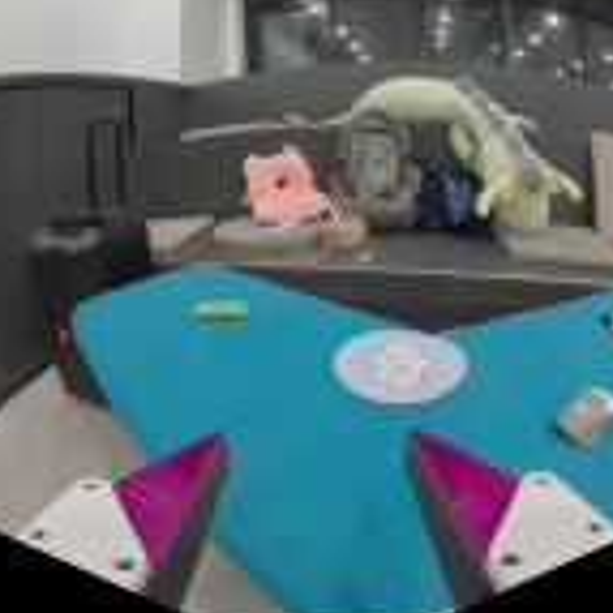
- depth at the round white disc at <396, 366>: 21.1 in.
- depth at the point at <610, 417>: 13.3 in.
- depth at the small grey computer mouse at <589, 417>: 13.1 in.
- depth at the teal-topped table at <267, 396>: 19.6 in.
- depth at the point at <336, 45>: 96.5 in.
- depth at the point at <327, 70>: 69.9 in.
